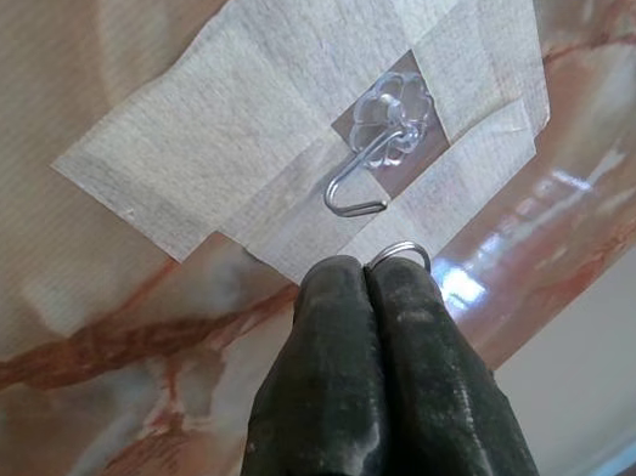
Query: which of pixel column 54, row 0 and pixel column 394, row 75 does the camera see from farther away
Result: pixel column 394, row 75
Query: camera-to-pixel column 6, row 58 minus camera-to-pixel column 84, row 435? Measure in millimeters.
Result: -48
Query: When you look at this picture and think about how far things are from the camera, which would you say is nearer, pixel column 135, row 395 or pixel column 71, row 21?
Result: pixel column 71, row 21
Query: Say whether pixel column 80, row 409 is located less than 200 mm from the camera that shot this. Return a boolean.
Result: true
